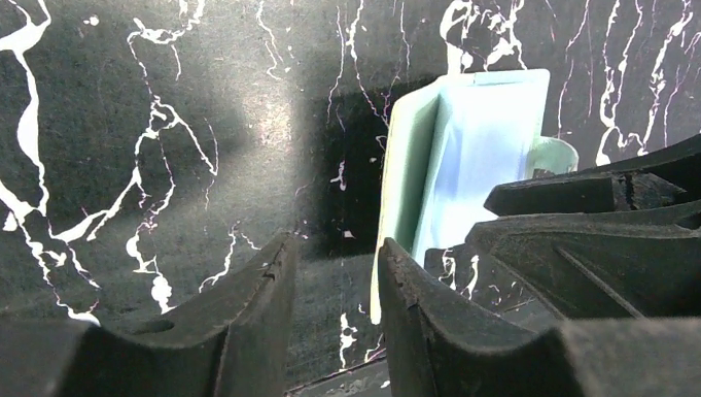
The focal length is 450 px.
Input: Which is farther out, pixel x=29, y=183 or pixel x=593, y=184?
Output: pixel x=593, y=184
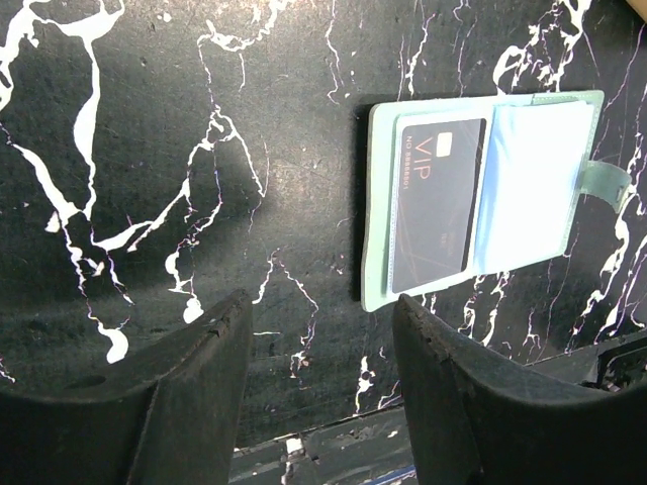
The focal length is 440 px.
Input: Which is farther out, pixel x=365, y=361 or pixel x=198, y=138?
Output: pixel x=365, y=361
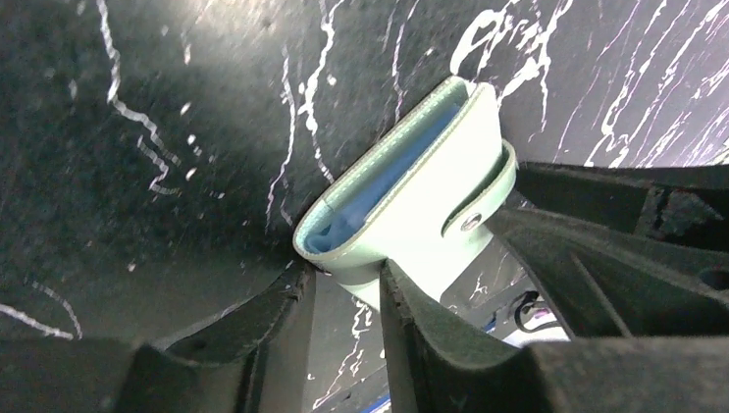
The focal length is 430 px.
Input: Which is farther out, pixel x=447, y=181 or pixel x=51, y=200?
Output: pixel x=447, y=181
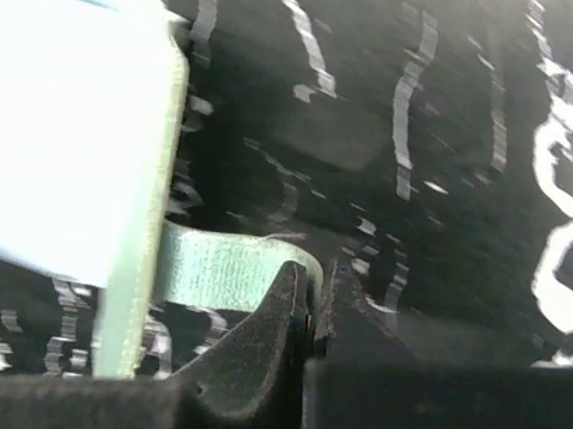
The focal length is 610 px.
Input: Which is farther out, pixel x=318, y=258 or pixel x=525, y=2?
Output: pixel x=318, y=258
